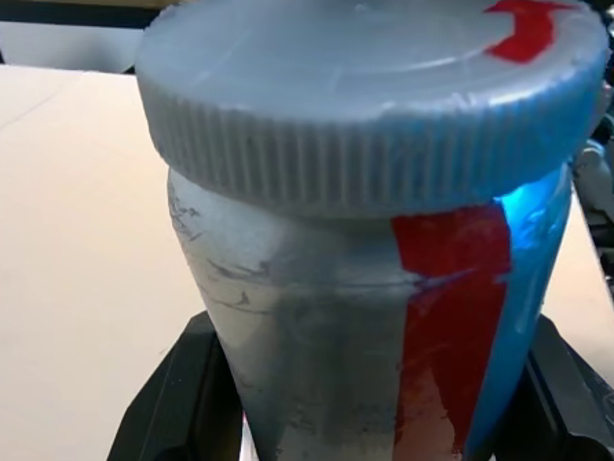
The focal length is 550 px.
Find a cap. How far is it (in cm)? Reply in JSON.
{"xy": [369, 90], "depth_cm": 5.3}
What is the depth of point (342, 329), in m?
0.067
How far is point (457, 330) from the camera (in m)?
0.068
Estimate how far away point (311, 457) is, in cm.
8.6
